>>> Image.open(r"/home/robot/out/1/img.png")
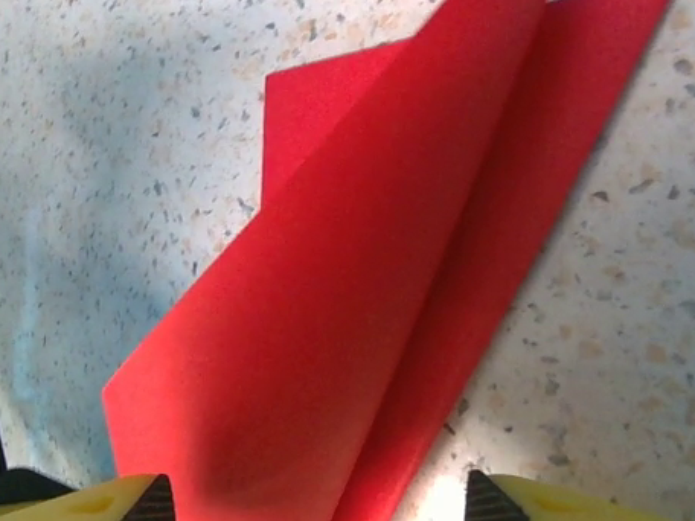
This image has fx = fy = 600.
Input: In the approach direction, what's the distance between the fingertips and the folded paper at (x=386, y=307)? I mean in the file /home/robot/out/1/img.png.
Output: 1.1 cm
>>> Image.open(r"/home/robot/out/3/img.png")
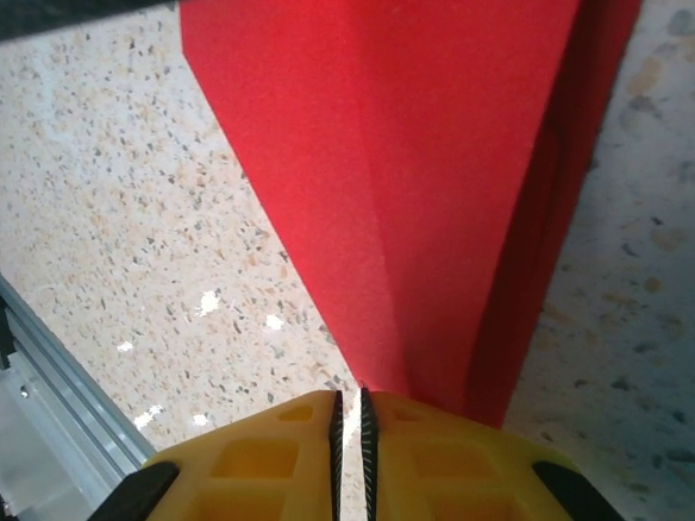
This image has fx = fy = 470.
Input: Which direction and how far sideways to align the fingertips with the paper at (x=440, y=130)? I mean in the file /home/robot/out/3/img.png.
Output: 1.4 cm right
